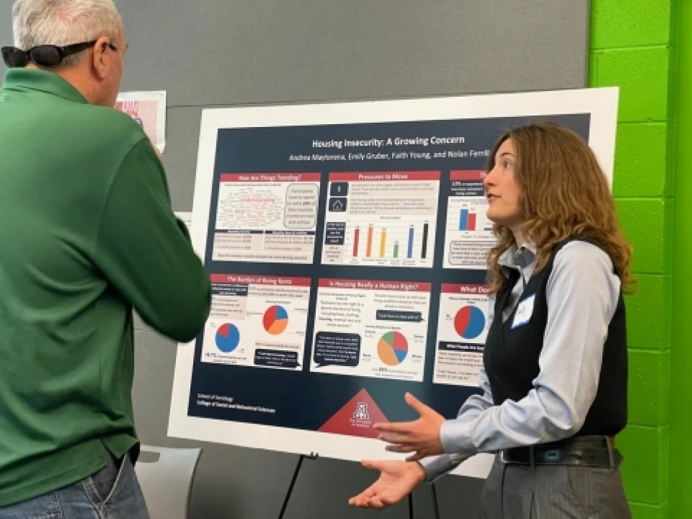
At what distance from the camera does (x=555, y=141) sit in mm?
1965

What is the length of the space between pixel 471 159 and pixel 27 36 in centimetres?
112

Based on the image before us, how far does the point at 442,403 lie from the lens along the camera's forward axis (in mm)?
2221

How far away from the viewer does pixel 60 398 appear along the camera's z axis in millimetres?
1460

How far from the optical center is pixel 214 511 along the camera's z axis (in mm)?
3257

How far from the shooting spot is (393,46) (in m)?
2.99

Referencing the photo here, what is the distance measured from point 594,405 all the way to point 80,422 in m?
0.98

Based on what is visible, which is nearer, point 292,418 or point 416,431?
point 416,431

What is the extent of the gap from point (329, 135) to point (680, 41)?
1059mm

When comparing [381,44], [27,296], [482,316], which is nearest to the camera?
[27,296]

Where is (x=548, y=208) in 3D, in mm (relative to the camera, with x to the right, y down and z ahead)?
(426, -107, 1876)

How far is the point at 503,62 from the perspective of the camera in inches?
110

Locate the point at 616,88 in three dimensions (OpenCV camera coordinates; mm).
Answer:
(651, -411, 2141)

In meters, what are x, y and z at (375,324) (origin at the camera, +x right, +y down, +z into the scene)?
(0.08, 0.17, 2.33)

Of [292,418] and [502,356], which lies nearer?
[502,356]

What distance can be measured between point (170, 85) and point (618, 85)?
1678 mm

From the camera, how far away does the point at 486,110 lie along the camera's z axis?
2286 millimetres

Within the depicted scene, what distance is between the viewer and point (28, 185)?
1.46m

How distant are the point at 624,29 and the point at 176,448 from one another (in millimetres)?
1994

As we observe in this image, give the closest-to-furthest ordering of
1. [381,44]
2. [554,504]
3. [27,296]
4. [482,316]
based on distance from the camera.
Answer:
[27,296] → [554,504] → [482,316] → [381,44]

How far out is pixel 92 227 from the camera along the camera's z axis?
1.48m

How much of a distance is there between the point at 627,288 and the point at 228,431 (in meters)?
1.15

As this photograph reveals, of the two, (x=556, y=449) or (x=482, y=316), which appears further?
(x=482, y=316)
